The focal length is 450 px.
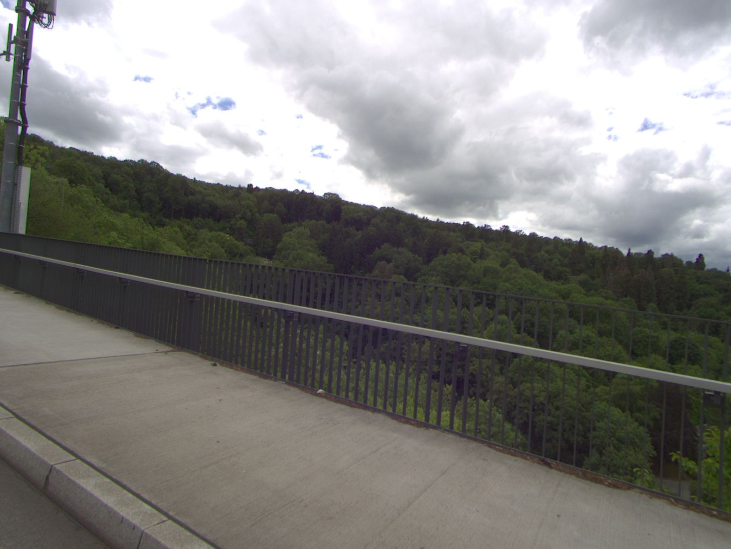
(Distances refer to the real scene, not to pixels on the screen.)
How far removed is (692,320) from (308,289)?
12.0 feet

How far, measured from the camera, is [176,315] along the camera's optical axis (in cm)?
663

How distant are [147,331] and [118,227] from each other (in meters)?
65.4

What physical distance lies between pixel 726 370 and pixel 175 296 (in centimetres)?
640

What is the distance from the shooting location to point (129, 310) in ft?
24.3

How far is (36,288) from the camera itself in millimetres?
9874

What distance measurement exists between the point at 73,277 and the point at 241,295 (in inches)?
197

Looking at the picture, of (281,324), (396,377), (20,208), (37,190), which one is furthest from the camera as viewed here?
(396,377)

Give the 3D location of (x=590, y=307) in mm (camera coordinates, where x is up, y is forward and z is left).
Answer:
(-256, 3658, -1829)

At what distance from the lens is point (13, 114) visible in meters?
12.6

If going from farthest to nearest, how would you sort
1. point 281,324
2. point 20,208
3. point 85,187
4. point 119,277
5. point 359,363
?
point 85,187 > point 359,363 > point 20,208 > point 119,277 > point 281,324

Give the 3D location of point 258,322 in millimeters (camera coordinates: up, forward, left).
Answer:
(-581, 5598, 1330)

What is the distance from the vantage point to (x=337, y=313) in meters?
4.96

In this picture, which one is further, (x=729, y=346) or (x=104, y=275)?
(x=104, y=275)

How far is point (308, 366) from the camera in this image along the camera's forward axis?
74.2ft

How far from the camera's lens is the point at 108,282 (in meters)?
7.90

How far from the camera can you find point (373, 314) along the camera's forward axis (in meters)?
4.70

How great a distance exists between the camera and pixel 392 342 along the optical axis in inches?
180

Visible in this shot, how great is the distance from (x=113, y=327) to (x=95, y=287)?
3.47 ft

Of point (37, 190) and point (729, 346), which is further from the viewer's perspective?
point (37, 190)

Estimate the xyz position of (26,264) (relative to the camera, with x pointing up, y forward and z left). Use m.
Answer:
(0.22, 10.37, 7.79)

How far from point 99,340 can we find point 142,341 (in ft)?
1.85
